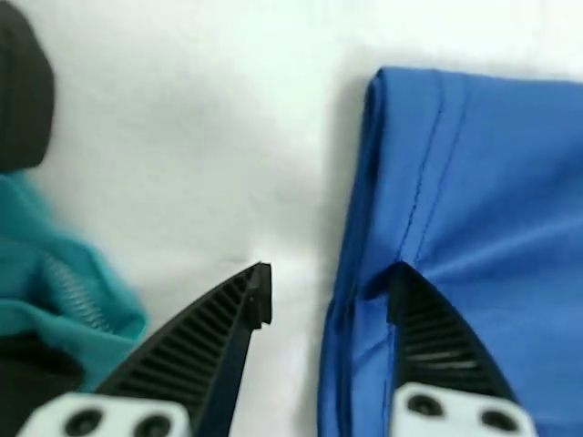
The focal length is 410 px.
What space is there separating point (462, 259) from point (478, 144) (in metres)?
0.04

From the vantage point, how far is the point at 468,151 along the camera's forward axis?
0.12m

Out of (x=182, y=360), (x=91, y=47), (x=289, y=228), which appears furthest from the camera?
(x=289, y=228)

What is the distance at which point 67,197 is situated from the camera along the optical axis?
4.96 inches

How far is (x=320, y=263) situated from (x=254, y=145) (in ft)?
0.14

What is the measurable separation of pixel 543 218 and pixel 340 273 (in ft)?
0.21

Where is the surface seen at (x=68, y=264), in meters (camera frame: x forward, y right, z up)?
(0.128, -0.069, -0.014)

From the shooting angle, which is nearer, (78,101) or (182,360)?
(182,360)

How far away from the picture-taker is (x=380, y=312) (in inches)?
5.32

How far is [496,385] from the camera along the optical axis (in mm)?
79

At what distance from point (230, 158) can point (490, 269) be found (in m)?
0.09

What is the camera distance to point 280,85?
115mm

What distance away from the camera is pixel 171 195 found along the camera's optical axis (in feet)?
0.42

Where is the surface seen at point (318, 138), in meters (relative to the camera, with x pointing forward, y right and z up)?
(0.121, 0.008, 0.024)

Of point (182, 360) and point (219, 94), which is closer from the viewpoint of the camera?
point (182, 360)

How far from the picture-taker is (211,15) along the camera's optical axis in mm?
109

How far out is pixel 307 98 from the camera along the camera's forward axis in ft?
0.38

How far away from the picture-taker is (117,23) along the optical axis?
0.11 metres

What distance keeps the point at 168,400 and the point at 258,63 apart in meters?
0.09

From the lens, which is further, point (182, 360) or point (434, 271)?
point (434, 271)

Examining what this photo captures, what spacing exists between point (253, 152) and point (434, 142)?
5.2 cm

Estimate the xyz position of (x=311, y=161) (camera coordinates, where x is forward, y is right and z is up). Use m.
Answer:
(0.124, 0.006, 0.018)

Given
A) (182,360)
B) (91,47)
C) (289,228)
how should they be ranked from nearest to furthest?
(182,360)
(91,47)
(289,228)
